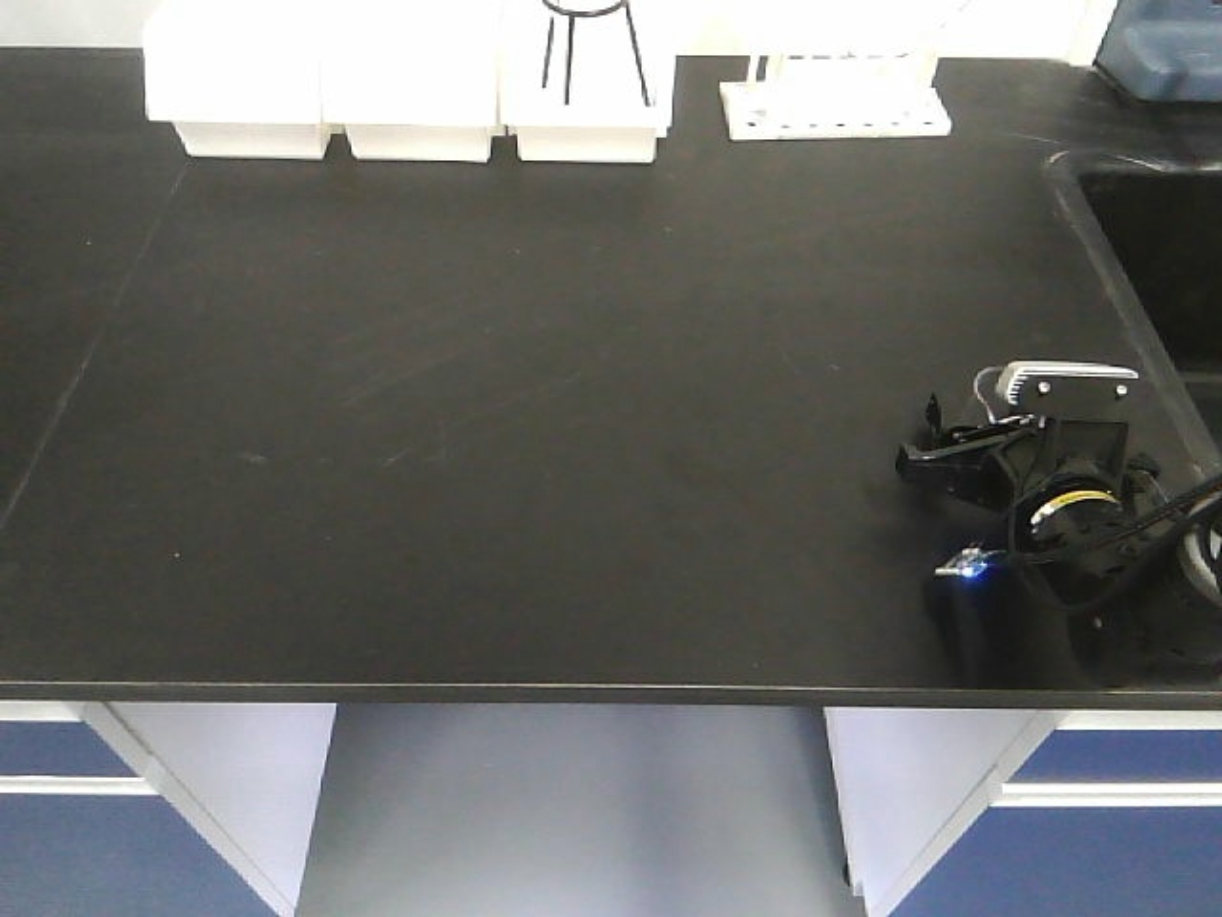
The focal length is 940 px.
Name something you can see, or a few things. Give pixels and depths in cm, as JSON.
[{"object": "black wire tripod stand", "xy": [632, 37], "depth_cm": 101.3}, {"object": "large white storage box", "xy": [205, 62], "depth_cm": 92.5}, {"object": "blue device", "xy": [1150, 48], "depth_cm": 94.8}, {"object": "white test tube rack", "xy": [799, 96], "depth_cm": 93.6}]
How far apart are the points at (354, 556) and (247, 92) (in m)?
0.624
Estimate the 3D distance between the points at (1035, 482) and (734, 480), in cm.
19.4
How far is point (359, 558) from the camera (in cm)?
61.1
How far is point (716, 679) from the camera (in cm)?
56.3
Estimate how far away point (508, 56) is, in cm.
84.4
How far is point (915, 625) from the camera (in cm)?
58.8
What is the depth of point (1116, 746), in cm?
68.2
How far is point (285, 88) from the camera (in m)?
0.990
